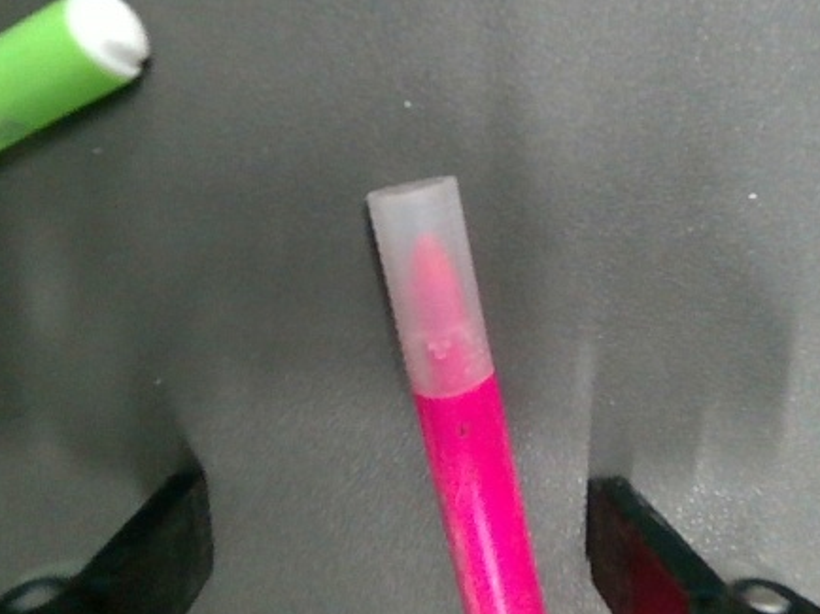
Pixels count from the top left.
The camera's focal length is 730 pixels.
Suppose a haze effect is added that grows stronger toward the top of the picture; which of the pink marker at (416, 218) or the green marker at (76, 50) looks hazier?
the green marker

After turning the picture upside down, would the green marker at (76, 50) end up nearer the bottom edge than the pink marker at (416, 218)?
yes

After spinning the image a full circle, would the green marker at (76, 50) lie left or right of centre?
left

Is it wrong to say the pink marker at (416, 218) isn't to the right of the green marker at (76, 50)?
yes

